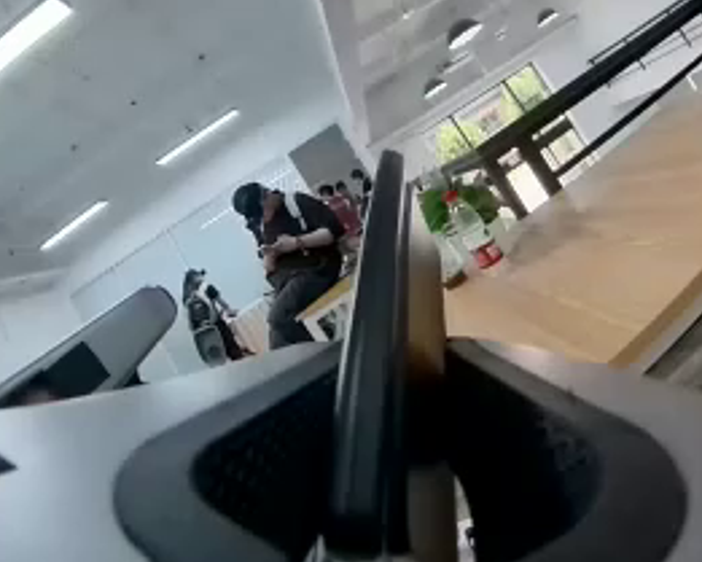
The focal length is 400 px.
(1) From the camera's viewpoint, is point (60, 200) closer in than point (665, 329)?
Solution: No.
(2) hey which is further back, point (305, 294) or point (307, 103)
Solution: Point (307, 103).
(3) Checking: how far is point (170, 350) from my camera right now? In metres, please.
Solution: 5.90 metres.
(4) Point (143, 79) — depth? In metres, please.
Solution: 4.13 metres.
